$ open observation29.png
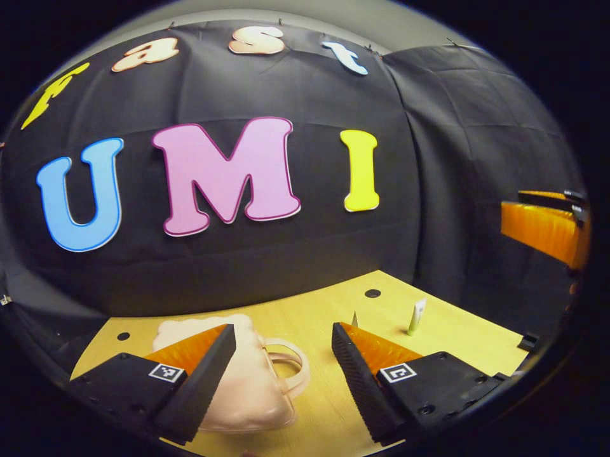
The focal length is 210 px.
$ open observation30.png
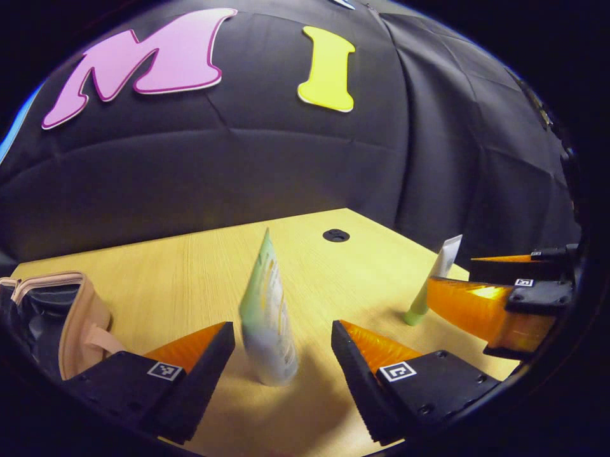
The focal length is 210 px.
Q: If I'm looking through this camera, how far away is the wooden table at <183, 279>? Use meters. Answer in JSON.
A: {"result_m": 0.256}
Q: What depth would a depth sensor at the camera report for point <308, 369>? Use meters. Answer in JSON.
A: {"result_m": 0.146}
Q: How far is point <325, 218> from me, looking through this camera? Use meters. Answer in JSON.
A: {"result_m": 0.486}
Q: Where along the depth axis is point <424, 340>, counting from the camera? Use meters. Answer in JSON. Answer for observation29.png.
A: {"result_m": 0.384}
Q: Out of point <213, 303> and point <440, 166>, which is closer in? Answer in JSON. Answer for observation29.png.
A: {"result": "point <213, 303>"}
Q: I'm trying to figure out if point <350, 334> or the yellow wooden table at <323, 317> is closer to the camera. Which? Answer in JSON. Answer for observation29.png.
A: {"result": "point <350, 334>"}
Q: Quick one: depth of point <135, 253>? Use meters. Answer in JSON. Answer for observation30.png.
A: {"result_m": 0.292}
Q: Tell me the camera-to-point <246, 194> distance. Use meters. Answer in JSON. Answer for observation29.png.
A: {"result_m": 0.485}
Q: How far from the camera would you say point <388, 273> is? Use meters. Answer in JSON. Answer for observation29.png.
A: {"result_m": 0.792}
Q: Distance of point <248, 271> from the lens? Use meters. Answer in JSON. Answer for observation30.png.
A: {"result_m": 0.290}
